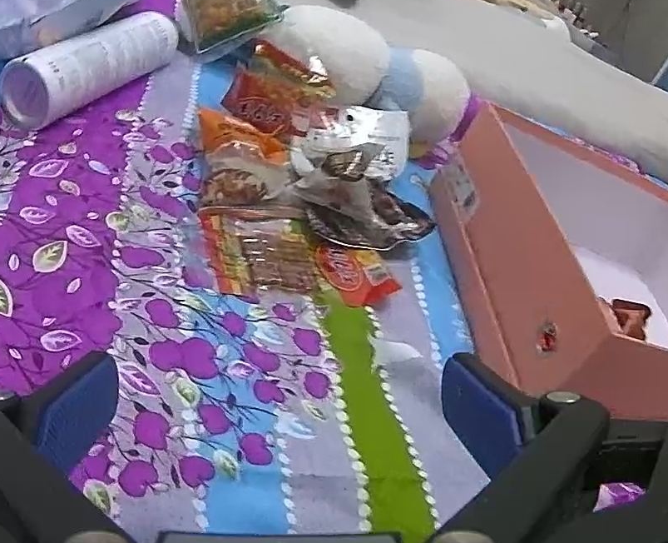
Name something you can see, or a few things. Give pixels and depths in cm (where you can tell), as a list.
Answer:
- crumpled clear bag [17,7]
- white tube [92,66]: 45.5 cm

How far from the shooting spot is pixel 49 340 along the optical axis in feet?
1.029

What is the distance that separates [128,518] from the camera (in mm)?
264

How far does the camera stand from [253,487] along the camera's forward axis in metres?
0.306

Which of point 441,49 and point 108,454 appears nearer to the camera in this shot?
point 108,454

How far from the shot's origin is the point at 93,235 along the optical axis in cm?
37.5

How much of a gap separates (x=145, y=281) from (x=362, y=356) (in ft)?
0.497

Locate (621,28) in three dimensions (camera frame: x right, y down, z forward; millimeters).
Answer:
(1176, -938, 2169)

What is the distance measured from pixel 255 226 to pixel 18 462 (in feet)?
1.378

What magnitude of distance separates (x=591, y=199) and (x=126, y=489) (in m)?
0.579

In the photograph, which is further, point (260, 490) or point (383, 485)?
point (383, 485)

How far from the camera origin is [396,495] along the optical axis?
0.345m

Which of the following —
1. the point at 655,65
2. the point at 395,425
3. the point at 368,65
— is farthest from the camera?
the point at 655,65

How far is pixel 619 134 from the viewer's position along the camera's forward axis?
3.206ft

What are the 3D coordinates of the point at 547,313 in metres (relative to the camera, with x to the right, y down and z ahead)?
(0.149, 0.031, 0.415)

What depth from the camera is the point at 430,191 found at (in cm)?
62.7

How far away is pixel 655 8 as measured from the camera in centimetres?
201.6
